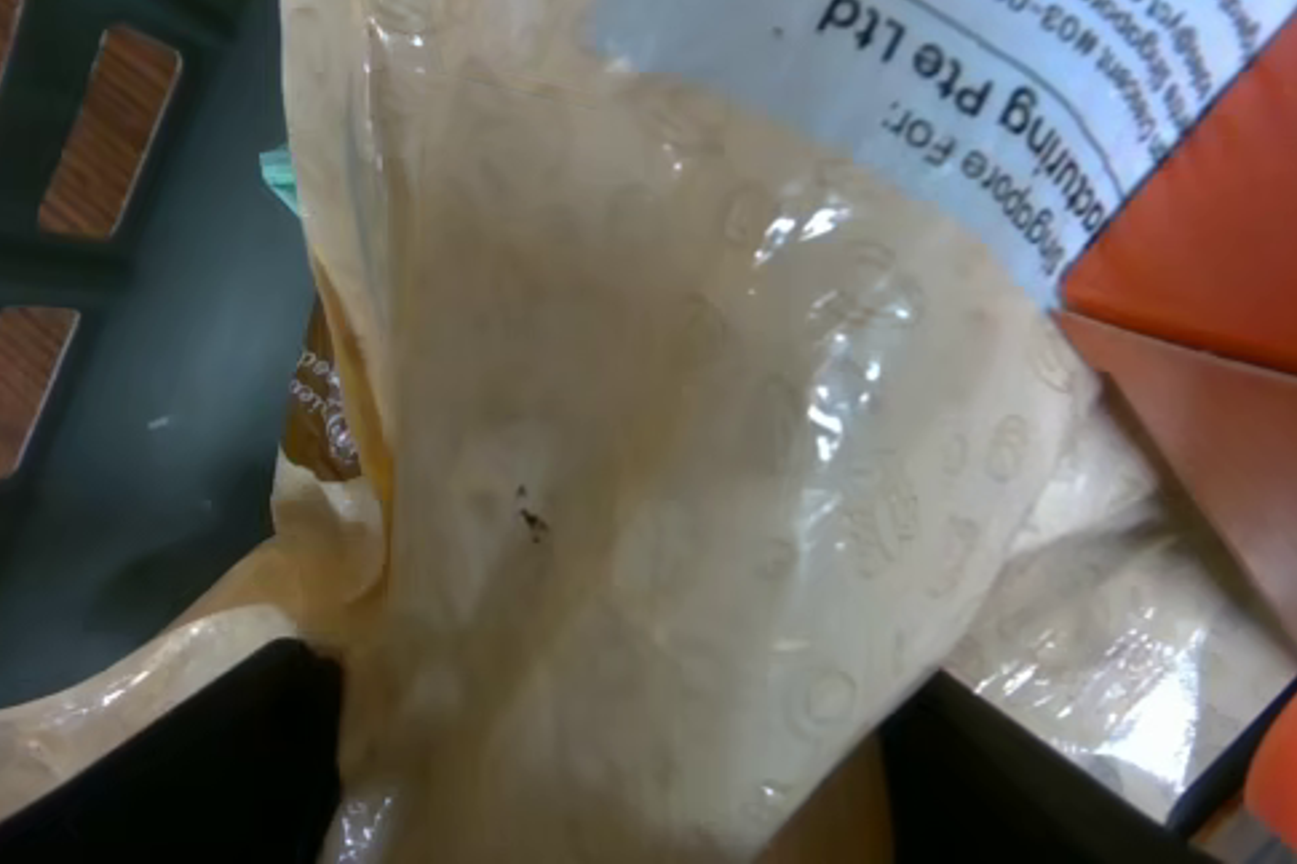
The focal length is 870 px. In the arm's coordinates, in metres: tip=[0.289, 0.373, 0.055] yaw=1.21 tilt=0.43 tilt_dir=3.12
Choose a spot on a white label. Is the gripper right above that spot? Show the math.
White label: pixel (990, 44)
Going straight down, the gripper lands at: (592, 692)
Error right in the image ≈ 0.032 m
Error up in the image ≈ 0.060 m
Image right, in the arm's axes = (cos(yaw), sin(yaw)) = (cos(1.21), sin(1.21)) = (0.353, 0.936)
Image up, in the arm's axes = (-sin(yaw), cos(yaw)) = (-0.936, 0.353)
Move = error right × image right + error up × image up = 0.032 × (0.353, 0.936) + 0.060 × (-0.936, 0.353) = (-0.045, 0.051) m
New position = tip + move = (0.289, 0.373) + (-0.045, 0.051) = (0.244, 0.424) m
Length of the move = √((-0.045)² + 0.051²) = 0.068 m
Lined up (within 0.02 m)? 0.068 ≥ 0.02, so no
